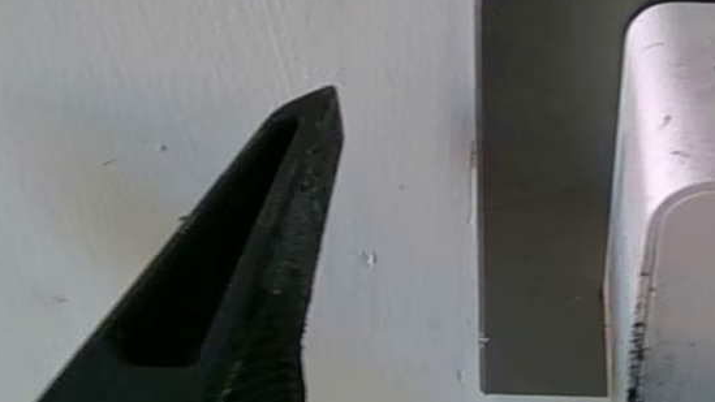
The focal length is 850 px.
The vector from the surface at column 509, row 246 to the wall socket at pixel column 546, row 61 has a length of 3.3 centimeters.
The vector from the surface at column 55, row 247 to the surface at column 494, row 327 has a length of 8.1 centimeters.
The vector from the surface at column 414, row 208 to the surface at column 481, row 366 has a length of 3.2 centimeters.
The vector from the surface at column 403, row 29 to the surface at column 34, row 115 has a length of 6.4 centimeters.
